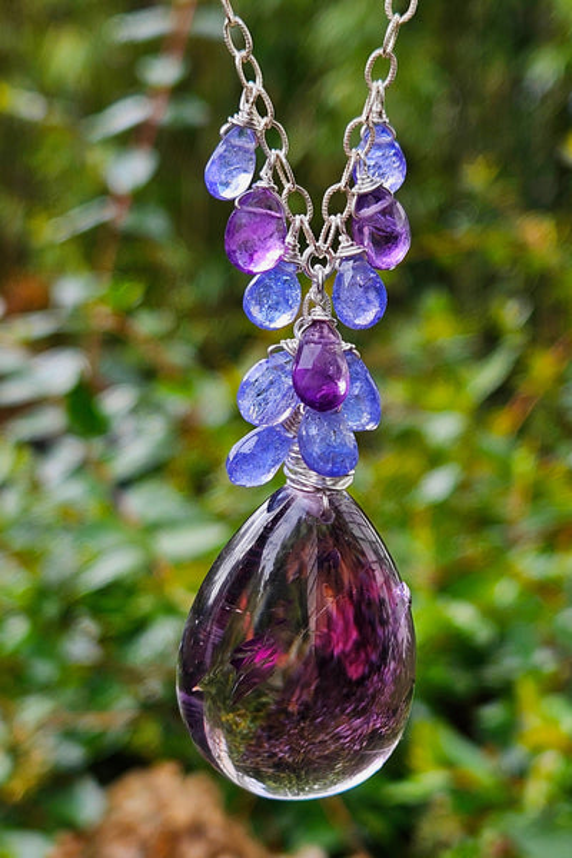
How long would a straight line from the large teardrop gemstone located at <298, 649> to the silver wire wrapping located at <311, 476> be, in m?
0.018 meters.

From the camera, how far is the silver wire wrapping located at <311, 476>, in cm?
14.3 centimeters.

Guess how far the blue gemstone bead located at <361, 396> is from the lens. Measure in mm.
146 millimeters.

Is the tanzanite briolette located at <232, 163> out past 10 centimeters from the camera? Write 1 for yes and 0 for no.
1

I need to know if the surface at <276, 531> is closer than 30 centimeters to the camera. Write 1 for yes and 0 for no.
1

